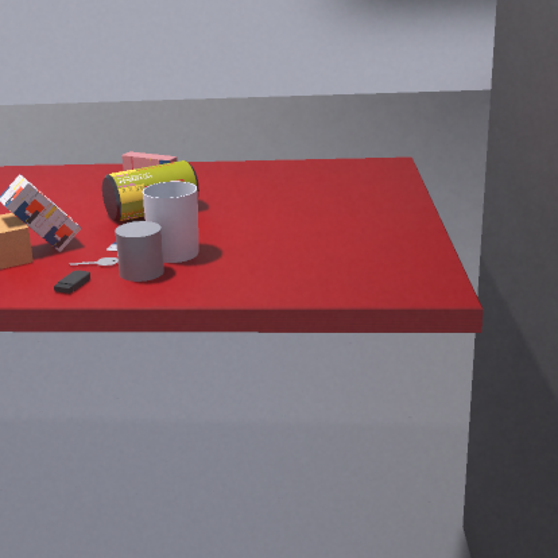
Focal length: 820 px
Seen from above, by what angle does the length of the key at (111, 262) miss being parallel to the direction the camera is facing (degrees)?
84
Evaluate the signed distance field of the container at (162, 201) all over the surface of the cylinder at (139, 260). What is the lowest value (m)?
0.006
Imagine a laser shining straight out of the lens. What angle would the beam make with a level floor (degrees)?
24
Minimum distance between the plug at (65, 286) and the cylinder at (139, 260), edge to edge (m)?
0.033
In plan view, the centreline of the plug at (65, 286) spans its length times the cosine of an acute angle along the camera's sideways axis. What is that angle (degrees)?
70
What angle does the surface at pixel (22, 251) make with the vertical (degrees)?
0
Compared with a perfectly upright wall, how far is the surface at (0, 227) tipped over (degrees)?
88
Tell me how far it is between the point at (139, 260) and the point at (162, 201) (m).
0.076
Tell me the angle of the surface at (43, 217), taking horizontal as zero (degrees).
90
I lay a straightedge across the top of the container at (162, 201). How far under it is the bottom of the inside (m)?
0.075
